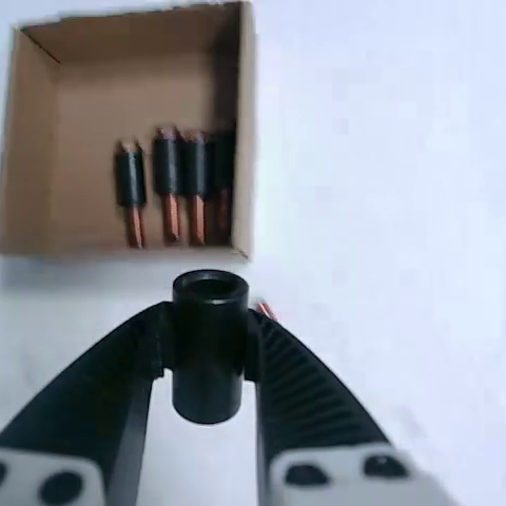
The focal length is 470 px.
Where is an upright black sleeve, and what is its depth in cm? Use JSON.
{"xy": [209, 369], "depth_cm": 12.9}
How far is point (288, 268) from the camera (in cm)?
30.2
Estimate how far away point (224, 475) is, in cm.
29.5
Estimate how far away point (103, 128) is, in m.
0.34
